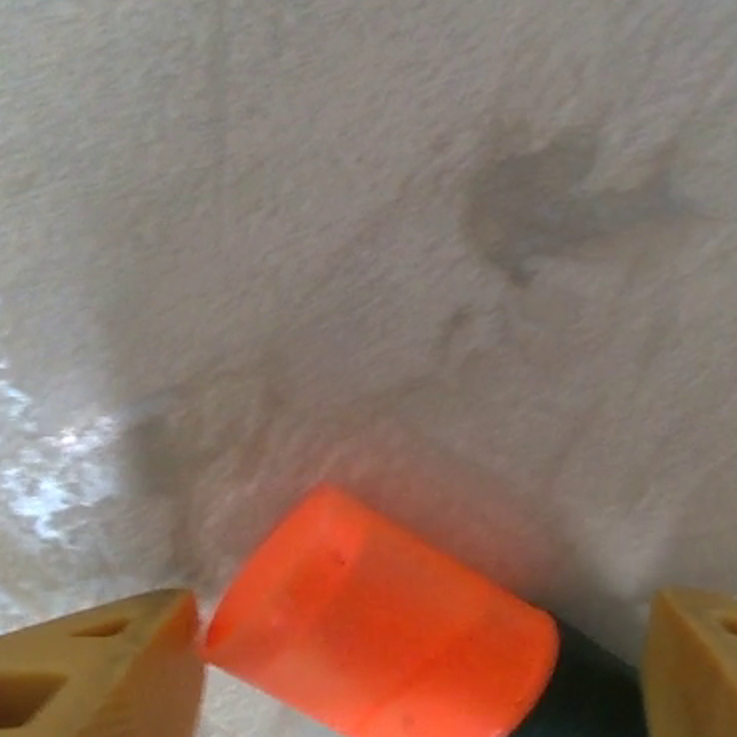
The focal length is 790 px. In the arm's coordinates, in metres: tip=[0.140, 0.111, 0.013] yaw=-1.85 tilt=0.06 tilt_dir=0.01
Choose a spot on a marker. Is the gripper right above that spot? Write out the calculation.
Marker: at (347, 617)
Going straight down, the gripper lands at: (425, 626)
Error right in the image ≈ -0.008 m
Error up in the image ≈ 0.008 m
Image right, in the arm's axes = (cos(yaw), sin(yaw)) = (cos(-1.85), sin(-1.85)) = (-0.276, -0.961)
Image up, in the arm's axes = (-sin(yaw), cos(yaw)) = (0.961, -0.276)
Move = error right * image right + error up * image up = -0.008 * (-0.276, -0.961) + 0.008 * (0.961, -0.276) = (0.010, 0.005) m
Goal = tip + move = (0.140, 0.111) + (0.010, 0.005) = (0.150, 0.116) m
Length of the move = sqrt(0.010^2 + 0.005^2) = 0.011 m
Lined up (within 0.02 m)? 0.011 < 0.02, so yes
